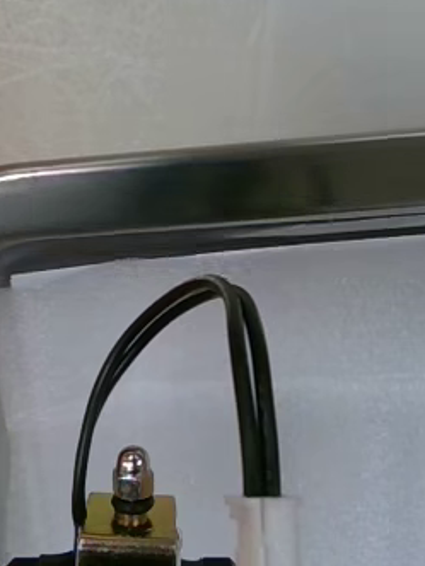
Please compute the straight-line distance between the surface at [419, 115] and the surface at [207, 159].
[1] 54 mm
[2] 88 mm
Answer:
[1]
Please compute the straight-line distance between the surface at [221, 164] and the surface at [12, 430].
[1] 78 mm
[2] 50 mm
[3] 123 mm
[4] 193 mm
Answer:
[1]
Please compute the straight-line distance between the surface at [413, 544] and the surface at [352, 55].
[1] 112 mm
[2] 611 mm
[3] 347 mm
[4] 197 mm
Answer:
[1]
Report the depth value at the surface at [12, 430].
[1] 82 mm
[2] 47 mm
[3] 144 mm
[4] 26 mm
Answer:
[3]
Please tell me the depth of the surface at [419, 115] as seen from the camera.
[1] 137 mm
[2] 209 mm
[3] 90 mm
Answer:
[1]
